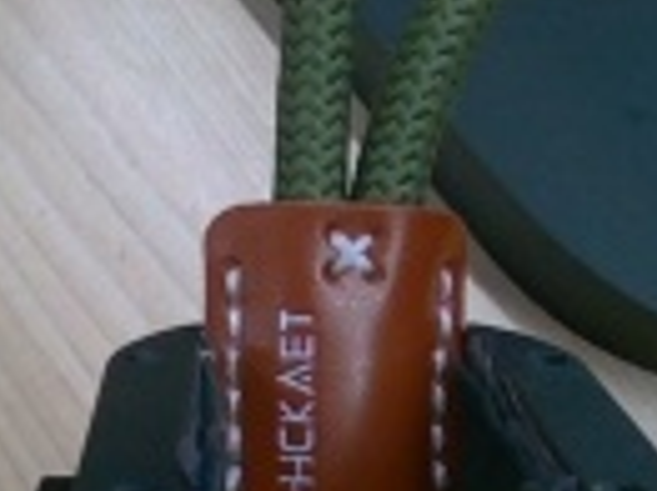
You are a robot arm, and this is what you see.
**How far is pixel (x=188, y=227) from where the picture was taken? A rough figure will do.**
I'd estimate 26 cm.

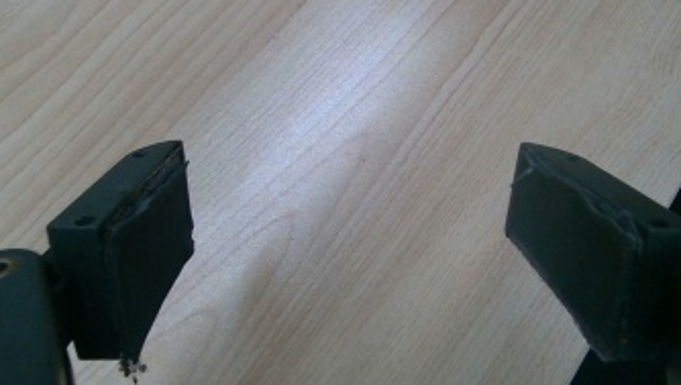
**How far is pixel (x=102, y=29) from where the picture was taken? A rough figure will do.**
I'd estimate 17 cm.

